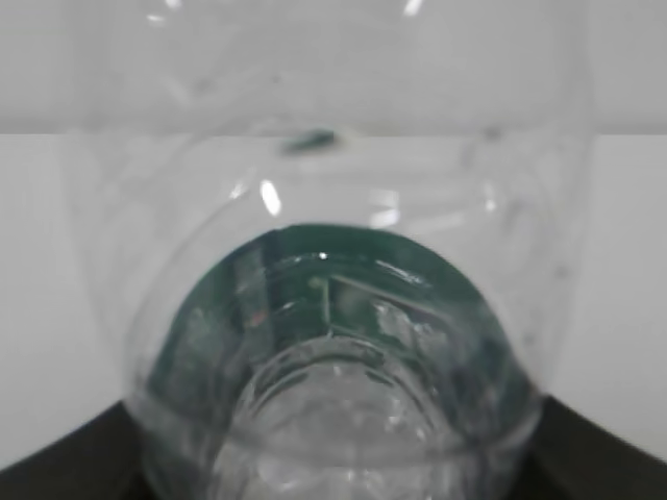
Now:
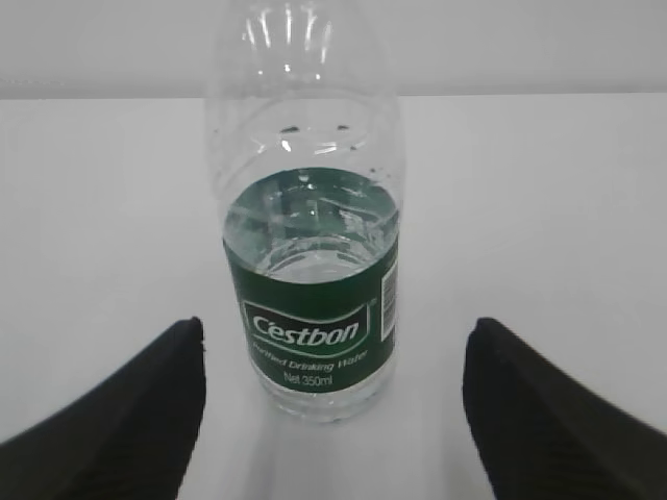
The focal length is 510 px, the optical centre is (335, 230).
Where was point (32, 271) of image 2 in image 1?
out of view
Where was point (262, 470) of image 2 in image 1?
out of view
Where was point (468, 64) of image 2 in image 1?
[514, 85]
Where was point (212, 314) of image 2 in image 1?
hidden
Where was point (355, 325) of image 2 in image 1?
out of view
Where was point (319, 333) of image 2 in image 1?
out of view
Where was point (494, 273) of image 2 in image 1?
[603, 388]
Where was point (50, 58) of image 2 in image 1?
[5, 76]
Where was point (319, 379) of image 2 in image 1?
out of view
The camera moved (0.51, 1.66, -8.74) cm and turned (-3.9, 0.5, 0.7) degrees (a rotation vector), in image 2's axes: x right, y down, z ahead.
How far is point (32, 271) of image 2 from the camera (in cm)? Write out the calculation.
In image 1: out of view, so can't triangulate
Estimated depth: about 27.4 cm
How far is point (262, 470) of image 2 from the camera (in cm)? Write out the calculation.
In image 1: out of view, so can't triangulate
Estimated depth: about 18.3 cm
